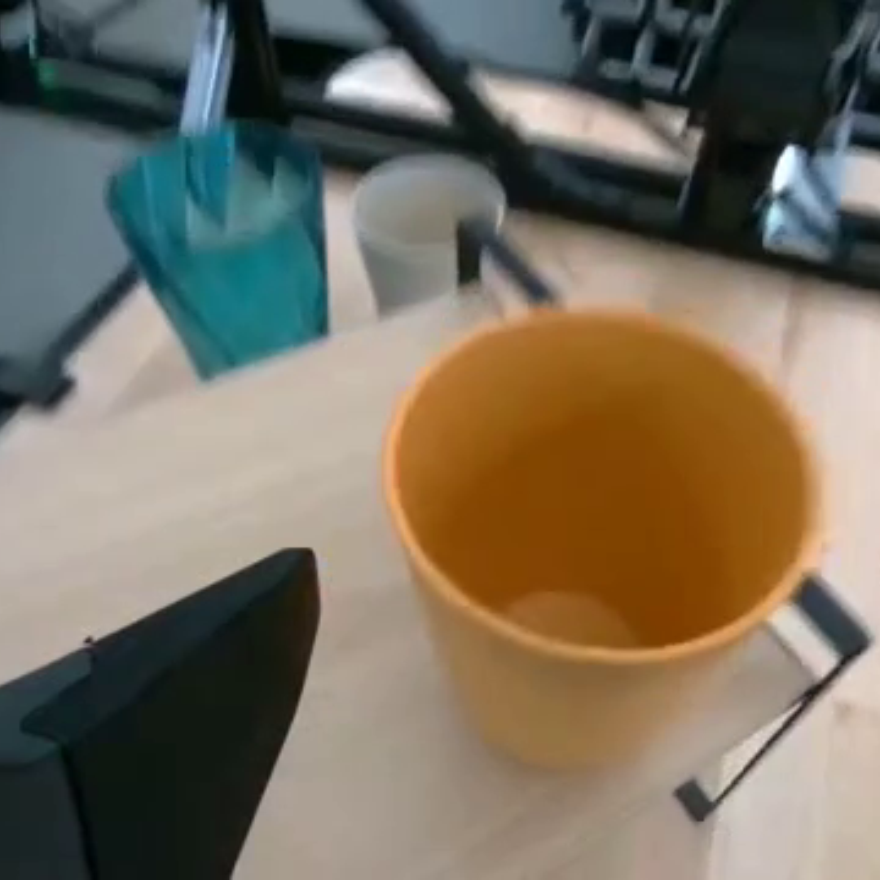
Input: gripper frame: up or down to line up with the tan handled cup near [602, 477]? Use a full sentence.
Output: In the gripper's own frame, the vertical direction toward the tan handled cup near [602, 477] is down.
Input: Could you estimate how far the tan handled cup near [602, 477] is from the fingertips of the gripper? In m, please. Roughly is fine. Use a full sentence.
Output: The tan handled cup near [602, 477] lies roughly 0.09 meters from the fingertips.
